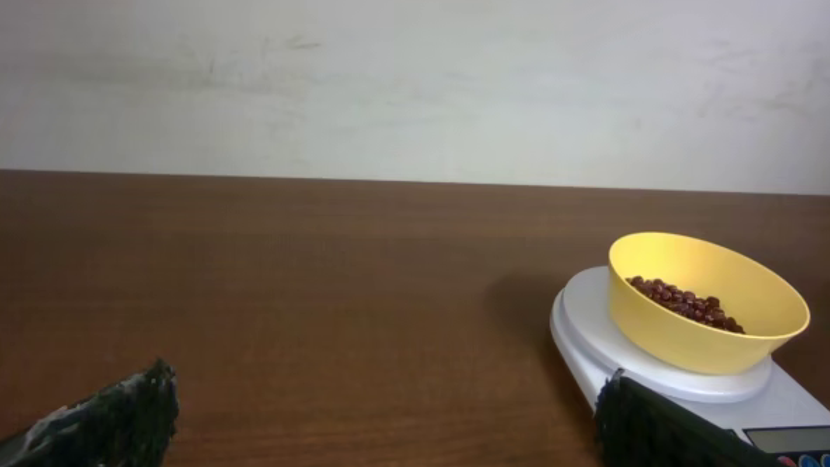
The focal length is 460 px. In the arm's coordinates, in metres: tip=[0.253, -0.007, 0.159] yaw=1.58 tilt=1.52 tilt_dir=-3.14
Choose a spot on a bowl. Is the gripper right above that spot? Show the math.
Bowl: at (703, 340)
Spot straight below the gripper: below the picture
Error right in the picture ≈ 0.189 m
Error up in the picture ≈ 0.136 m
Picture right, in the arm's axes = (cos(yaw), sin(yaw)) = (cos(1.58), sin(1.58)) = (-0.009, 1.000)
Picture up, in the arm's axes = (-sin(yaw), cos(yaw)) = (-1.000, -0.009)
Move = error right × picture right + error up × picture up = 0.189 × (-0.009, 1.000) + 0.136 × (-1.000, -0.009) = (-0.138, 0.188) m
New position = tip + move = (0.253, -0.007) + (-0.138, 0.188) = (0.115, 0.181) m
Distance to move = √((-0.138)² + 0.188²) = 0.233 m
Lined up (within 0.02 m)? 0.233 ≥ 0.02, so no
